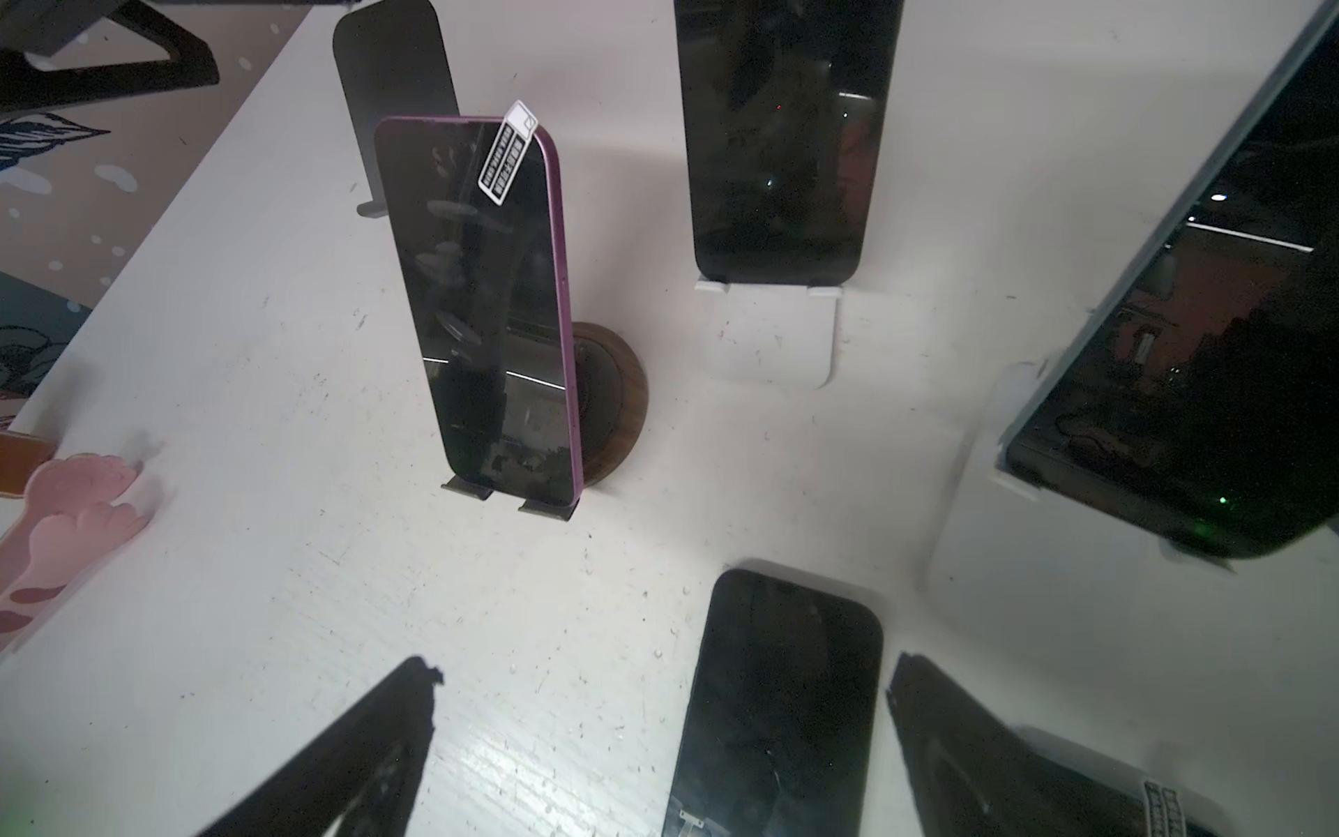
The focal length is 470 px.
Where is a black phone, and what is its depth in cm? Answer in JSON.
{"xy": [783, 68], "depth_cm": 15.9}
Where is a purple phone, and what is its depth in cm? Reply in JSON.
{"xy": [481, 254], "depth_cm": 17.1}
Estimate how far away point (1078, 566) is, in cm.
18.8
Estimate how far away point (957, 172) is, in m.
0.259
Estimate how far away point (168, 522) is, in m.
0.309
